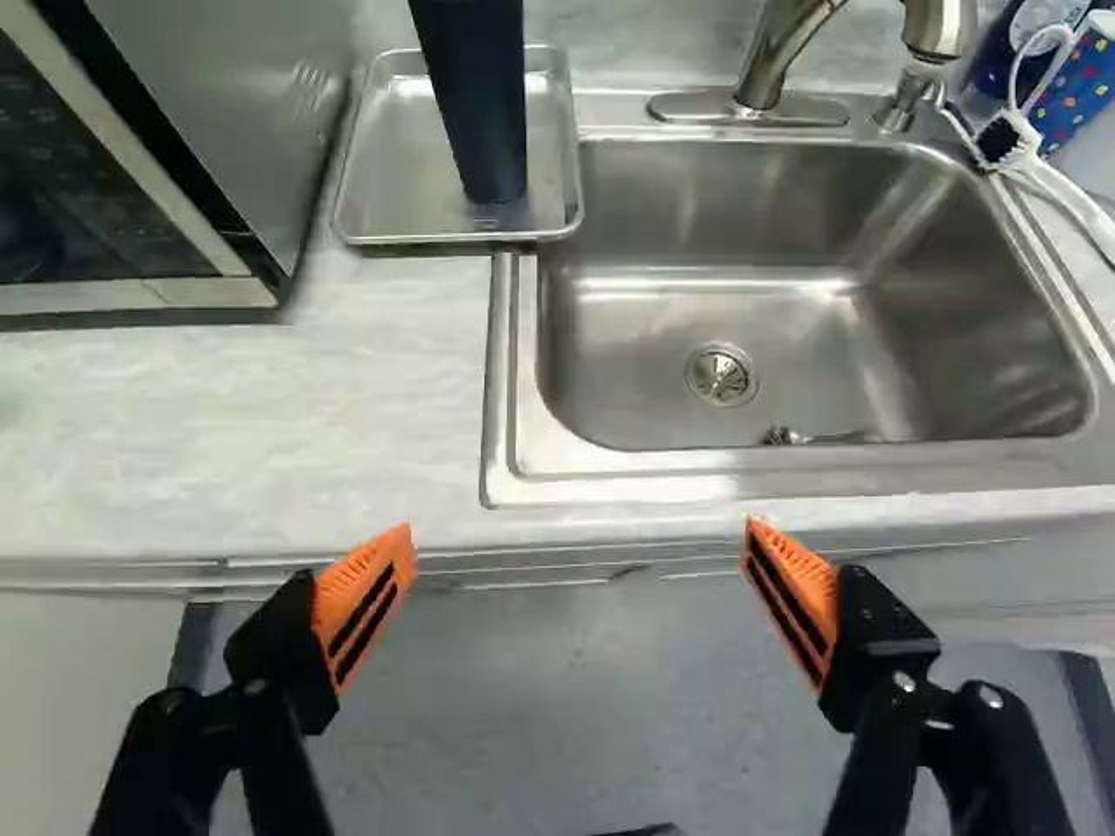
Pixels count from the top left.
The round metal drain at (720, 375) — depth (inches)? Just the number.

23.4

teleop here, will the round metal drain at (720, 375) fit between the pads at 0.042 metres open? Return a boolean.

false

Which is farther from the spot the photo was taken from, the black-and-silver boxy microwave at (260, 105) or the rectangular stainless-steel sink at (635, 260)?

rectangular stainless-steel sink

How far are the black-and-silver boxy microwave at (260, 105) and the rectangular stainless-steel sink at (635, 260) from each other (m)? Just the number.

0.466

